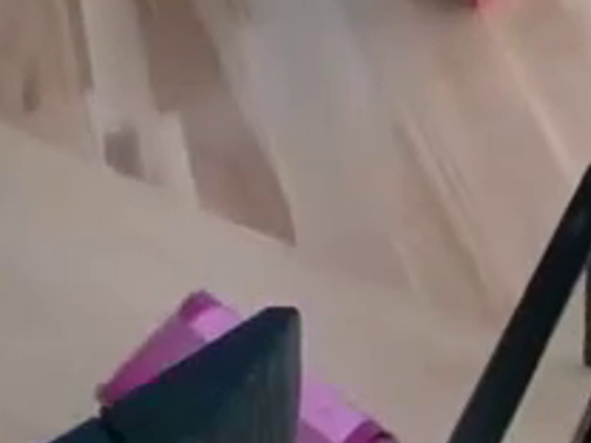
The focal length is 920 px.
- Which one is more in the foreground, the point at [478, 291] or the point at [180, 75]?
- the point at [478, 291]
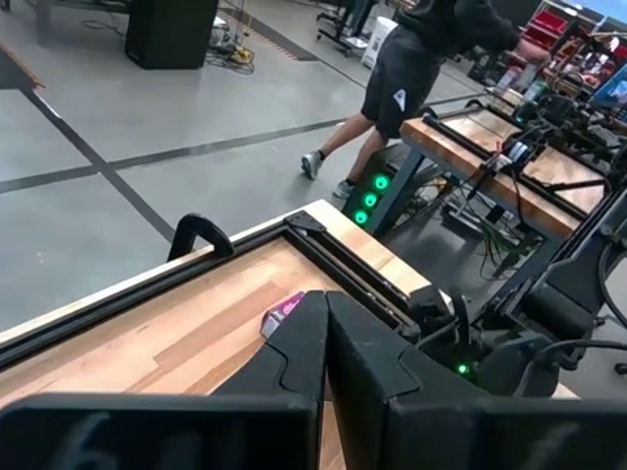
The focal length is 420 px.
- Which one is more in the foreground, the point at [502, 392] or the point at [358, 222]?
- the point at [502, 392]
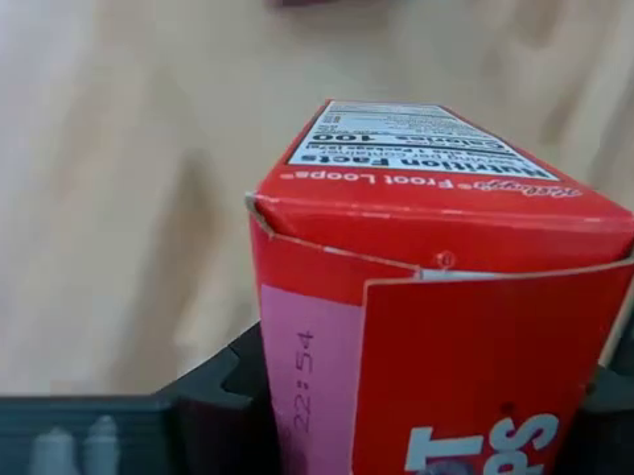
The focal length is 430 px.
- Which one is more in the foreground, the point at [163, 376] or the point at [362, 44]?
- the point at [362, 44]
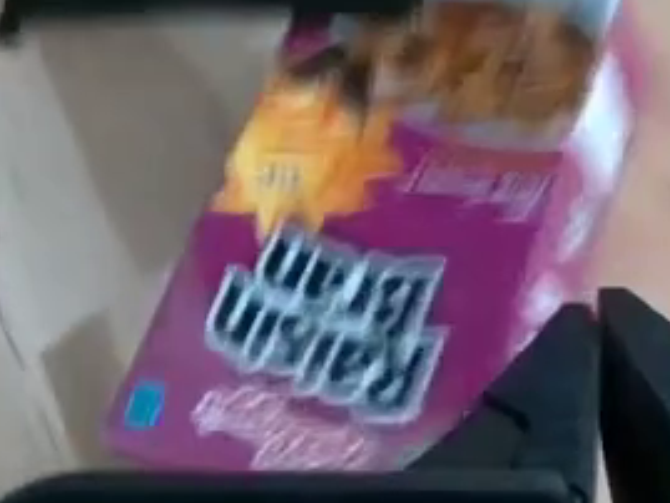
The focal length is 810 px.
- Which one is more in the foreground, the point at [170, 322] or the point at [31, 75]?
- the point at [170, 322]
